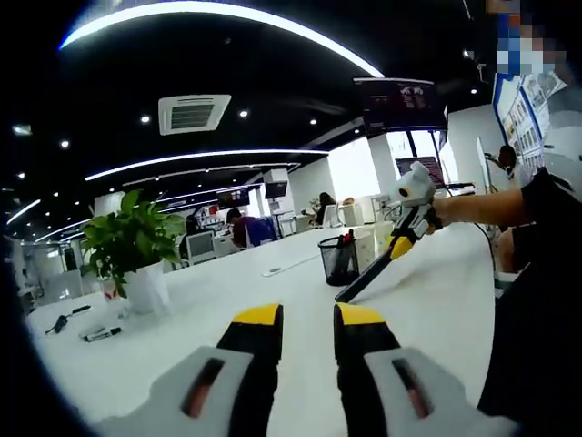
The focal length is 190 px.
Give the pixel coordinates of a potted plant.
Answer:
[132,246]

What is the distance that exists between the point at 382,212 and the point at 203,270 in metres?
4.707

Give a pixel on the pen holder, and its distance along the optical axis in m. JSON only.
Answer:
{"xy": [339, 259], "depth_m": 0.397}

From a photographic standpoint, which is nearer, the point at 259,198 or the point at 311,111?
the point at 311,111

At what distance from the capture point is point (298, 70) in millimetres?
2088

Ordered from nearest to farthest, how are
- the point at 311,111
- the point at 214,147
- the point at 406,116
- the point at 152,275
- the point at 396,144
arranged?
the point at 152,275
the point at 406,116
the point at 311,111
the point at 214,147
the point at 396,144

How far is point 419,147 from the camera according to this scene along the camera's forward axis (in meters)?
3.561

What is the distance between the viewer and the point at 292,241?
3.625 feet

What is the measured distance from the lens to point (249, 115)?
3007mm

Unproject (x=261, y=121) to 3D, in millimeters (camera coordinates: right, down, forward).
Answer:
(-848, -1978, 3381)

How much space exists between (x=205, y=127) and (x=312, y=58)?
1866mm

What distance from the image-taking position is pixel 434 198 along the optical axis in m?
0.333

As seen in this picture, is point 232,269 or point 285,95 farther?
point 285,95

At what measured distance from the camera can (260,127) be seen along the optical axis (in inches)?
141.84

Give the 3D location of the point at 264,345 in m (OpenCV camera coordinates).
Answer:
(-0.016, 0.051, 0.065)

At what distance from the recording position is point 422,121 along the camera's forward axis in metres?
0.875

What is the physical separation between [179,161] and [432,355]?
5200mm

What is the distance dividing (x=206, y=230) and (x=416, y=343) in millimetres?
2789

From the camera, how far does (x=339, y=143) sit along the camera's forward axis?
17.098 feet

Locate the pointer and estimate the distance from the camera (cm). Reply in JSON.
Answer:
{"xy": [364, 278], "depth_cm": 32.1}
